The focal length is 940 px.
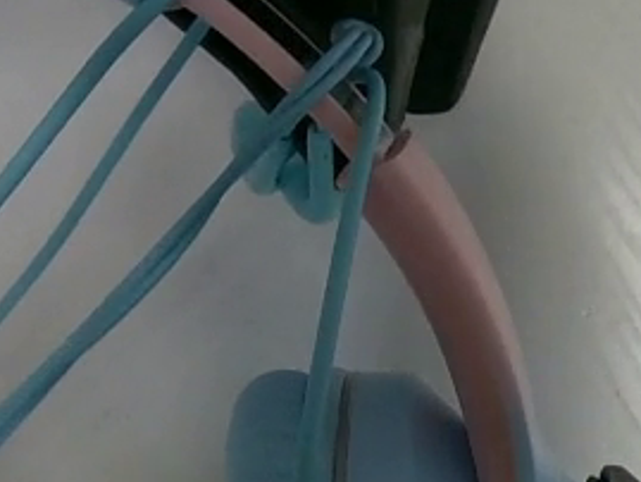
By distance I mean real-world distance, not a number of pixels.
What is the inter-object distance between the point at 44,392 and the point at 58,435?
11 millimetres

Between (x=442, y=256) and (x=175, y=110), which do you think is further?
(x=175, y=110)

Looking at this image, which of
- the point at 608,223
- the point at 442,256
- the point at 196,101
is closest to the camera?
the point at 442,256

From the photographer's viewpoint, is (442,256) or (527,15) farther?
(527,15)

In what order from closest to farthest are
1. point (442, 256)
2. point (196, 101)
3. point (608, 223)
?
1. point (442, 256)
2. point (608, 223)
3. point (196, 101)

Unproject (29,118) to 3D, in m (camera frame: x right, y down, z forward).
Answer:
(-0.066, -0.027, 0.230)

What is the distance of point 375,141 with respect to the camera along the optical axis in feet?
0.367

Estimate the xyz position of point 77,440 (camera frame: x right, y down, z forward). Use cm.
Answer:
(-5.8, 4.8, 23.1)

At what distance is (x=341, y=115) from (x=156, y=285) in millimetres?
121

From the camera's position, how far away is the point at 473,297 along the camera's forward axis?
11.4 cm

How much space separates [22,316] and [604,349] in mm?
136

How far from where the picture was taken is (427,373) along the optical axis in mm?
211

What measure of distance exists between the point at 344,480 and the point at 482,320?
0.084ft

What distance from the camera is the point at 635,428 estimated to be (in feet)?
0.653

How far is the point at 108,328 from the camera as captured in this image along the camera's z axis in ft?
0.742

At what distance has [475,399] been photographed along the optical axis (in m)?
0.114

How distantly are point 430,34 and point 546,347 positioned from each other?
0.245 ft

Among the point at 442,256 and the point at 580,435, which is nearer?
the point at 442,256

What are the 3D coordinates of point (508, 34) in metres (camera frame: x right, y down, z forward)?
(0.040, -0.044, 0.203)

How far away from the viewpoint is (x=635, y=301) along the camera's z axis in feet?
0.651

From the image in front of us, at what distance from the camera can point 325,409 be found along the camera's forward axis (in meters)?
0.117

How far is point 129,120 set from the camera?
8.74 inches

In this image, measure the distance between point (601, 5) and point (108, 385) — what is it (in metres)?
0.141
